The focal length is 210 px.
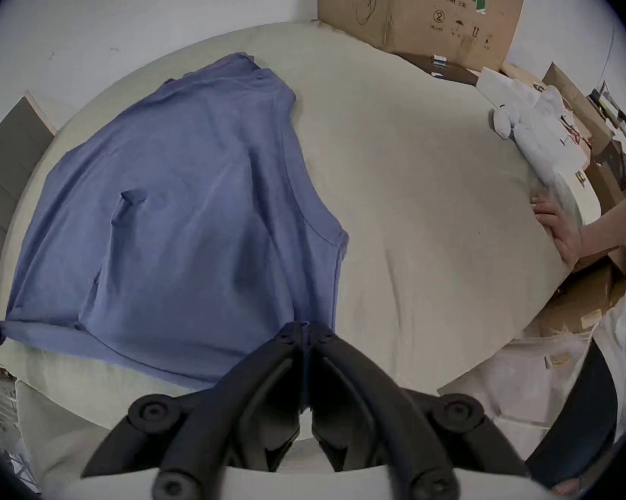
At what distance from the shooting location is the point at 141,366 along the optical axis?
4.89 inches

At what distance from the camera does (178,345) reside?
0.133 m

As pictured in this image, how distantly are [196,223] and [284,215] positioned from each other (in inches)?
3.17

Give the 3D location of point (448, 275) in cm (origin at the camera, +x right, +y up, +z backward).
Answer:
(11.4, -2.3, -15.8)

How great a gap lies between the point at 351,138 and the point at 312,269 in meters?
0.153

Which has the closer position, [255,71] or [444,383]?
[444,383]

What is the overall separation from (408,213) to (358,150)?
85 millimetres

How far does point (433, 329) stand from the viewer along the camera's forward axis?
0.466 feet

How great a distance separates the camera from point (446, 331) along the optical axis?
141 millimetres

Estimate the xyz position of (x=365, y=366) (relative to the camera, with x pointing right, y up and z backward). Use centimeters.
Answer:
(1.9, -4.2, -7.0)

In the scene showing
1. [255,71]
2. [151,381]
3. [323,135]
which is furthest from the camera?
[255,71]

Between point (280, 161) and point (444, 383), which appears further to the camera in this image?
point (280, 161)

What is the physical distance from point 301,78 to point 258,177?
0.755ft

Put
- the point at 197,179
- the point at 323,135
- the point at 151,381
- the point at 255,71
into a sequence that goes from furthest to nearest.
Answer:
the point at 255,71 > the point at 323,135 > the point at 197,179 > the point at 151,381

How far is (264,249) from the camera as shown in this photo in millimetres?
166

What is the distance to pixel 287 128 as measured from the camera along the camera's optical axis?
0.214m

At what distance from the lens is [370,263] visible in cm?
16.1

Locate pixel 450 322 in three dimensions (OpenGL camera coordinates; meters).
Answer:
(0.109, -0.059, -0.143)

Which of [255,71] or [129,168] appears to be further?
[255,71]

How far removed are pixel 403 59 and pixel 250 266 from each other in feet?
1.867

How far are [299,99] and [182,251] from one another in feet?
0.794

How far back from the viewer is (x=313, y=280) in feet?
0.516

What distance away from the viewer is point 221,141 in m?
0.209
